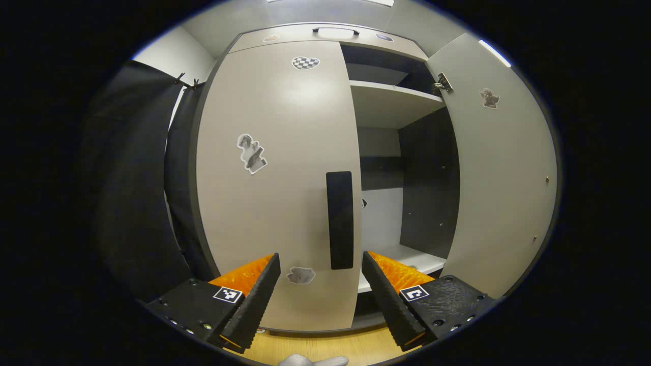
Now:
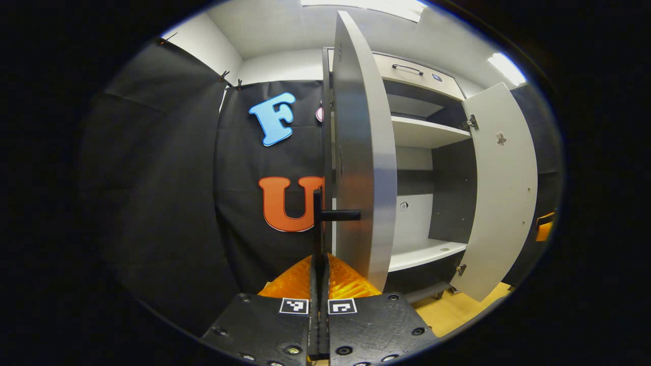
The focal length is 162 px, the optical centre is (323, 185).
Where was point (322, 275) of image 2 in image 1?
on the gripper
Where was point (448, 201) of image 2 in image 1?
[422, 197]
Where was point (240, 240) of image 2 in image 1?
[194, 242]
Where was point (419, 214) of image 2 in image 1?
[387, 215]
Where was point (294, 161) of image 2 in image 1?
hidden
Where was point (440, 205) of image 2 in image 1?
[412, 202]
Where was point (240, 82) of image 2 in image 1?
[196, 81]
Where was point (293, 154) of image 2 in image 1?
hidden
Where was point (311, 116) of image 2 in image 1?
hidden
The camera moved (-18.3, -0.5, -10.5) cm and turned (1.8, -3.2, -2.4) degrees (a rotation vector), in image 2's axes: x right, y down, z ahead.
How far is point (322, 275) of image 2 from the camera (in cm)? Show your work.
Match in image 1: it moves with the camera, so can't triangulate
Depth by eye ≈ 10.5 cm
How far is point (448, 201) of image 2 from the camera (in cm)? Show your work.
Match in image 1: (422, 197)
Lens distortion: too large to triangulate
Depth by eye ≈ 49.3 cm
